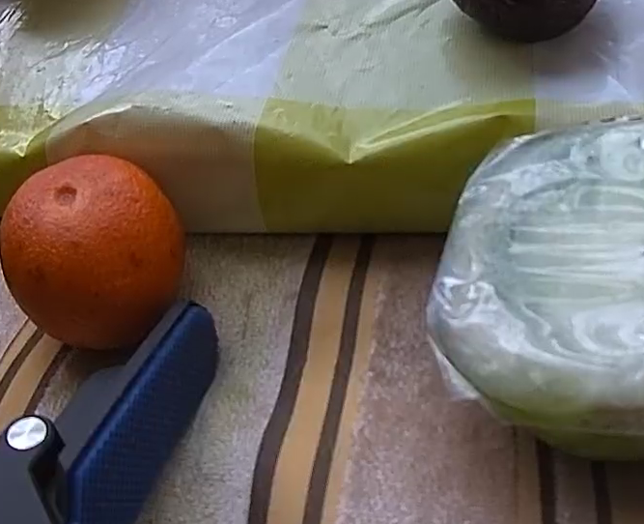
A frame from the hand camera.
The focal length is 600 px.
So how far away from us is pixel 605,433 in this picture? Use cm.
approx. 7.4cm
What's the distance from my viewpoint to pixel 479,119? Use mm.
approx. 112mm
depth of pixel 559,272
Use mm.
approx. 85mm
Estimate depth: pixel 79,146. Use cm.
approx. 13.5cm
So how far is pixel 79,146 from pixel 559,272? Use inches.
approx. 4.4in
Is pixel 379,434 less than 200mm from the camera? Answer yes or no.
yes
